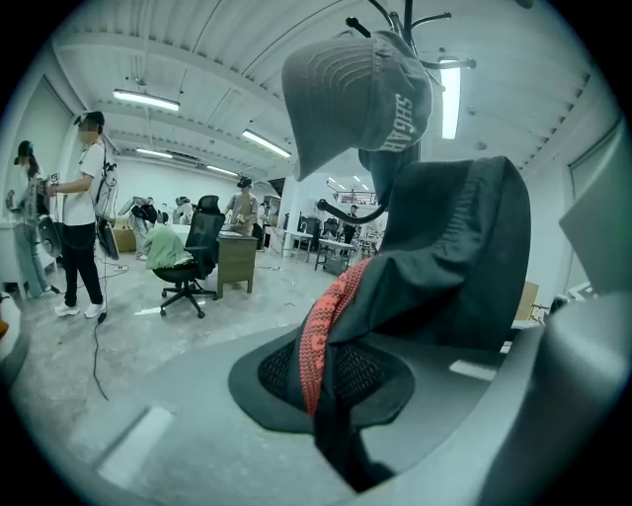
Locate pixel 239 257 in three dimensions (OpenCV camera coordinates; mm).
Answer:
(-915, 87, 1693)

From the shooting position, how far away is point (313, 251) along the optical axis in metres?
4.572

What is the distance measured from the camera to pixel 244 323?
131.8 centimetres

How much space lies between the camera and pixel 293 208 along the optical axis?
14.741 feet

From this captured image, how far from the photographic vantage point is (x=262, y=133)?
2.711 metres

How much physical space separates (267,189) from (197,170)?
243.4 centimetres

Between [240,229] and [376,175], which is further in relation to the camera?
[240,229]

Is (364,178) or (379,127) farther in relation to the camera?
(364,178)

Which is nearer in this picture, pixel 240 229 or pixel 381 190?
pixel 381 190

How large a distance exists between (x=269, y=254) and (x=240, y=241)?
102.84 inches

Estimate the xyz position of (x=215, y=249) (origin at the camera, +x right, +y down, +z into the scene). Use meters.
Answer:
(-1.086, -0.008, 1.458)

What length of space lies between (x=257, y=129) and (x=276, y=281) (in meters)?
3.176

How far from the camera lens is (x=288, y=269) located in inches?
130.39

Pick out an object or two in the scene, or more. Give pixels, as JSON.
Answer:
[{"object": "cloth", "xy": [434, 257]}]

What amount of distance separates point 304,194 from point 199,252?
3.984 meters

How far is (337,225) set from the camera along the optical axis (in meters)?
4.373

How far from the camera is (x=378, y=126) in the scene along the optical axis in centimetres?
10.4

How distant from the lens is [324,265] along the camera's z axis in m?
3.670
